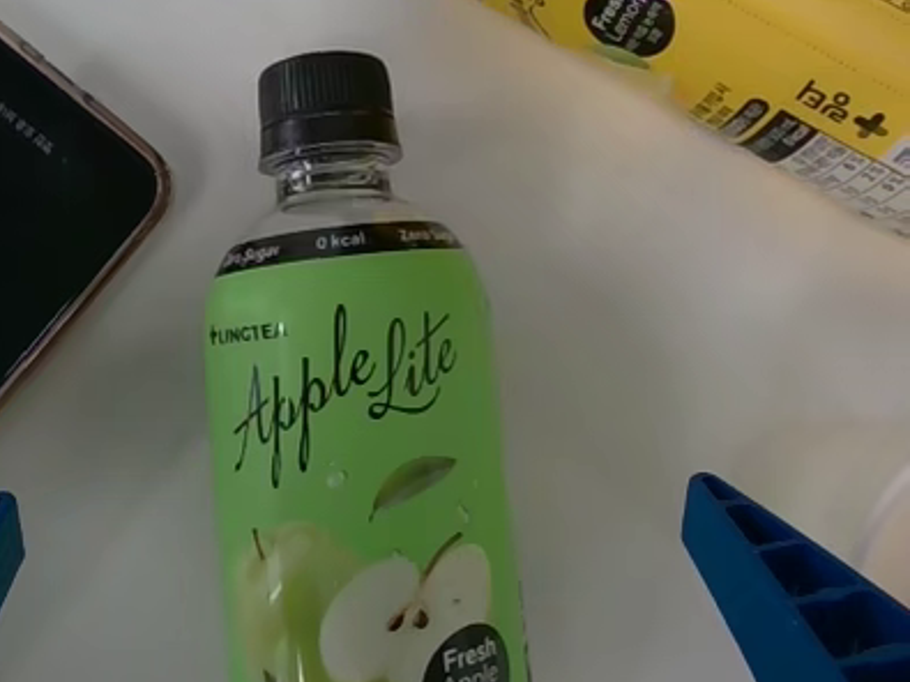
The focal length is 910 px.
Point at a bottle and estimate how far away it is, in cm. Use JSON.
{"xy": [378, 648], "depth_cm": 16.5}
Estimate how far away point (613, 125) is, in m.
0.238
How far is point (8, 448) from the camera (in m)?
0.235
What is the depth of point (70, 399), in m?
0.235
